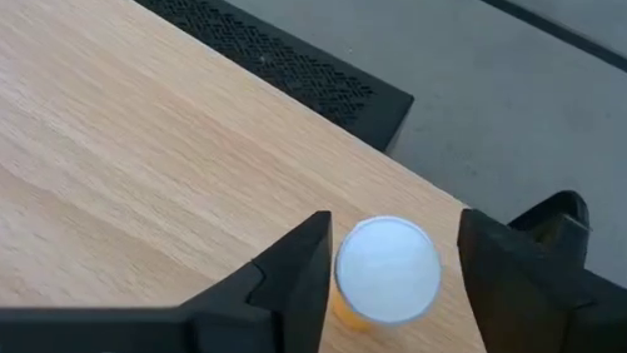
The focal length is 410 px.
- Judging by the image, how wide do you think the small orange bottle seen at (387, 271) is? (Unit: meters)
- My estimate is 0.026 meters.
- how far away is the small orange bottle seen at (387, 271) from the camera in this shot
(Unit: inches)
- Looks like 3.9 inches.
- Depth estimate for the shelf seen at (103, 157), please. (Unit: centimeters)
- Roughly 16.7 centimeters from the viewpoint.
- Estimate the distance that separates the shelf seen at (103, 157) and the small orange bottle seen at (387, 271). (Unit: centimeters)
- 13.5 centimeters or so.
